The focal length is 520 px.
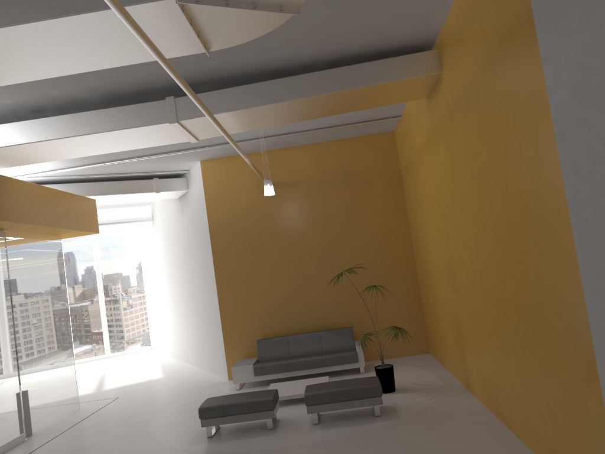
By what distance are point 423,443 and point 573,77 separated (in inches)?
156

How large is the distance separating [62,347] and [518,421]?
7790 mm

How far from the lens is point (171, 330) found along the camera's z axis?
582 inches

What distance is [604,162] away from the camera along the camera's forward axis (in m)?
3.26

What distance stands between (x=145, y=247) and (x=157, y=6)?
45.9 ft

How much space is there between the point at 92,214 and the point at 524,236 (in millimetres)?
8543

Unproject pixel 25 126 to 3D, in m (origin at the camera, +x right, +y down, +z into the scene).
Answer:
(-3.45, -1.25, 6.52)

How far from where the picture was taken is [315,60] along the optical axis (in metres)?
6.39

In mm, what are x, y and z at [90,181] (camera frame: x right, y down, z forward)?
(-4588, -976, 11317)

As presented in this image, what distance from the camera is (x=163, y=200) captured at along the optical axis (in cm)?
1411

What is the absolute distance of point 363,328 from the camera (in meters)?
10.4

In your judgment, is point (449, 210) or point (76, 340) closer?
point (449, 210)

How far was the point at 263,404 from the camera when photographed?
681 centimetres

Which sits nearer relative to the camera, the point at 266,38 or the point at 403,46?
the point at 266,38

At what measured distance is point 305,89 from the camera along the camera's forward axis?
20.8 ft

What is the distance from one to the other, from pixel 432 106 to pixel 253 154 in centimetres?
470

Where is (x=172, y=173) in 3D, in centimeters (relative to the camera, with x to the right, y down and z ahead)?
(-290, -119, 1168)

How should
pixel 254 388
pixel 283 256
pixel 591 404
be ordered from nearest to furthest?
pixel 591 404 < pixel 254 388 < pixel 283 256

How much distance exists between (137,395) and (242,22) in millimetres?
8288

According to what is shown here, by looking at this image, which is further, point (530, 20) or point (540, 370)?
point (540, 370)

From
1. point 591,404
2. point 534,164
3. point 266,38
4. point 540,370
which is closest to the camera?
point 591,404

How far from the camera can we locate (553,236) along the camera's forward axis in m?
3.81

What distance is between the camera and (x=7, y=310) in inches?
320
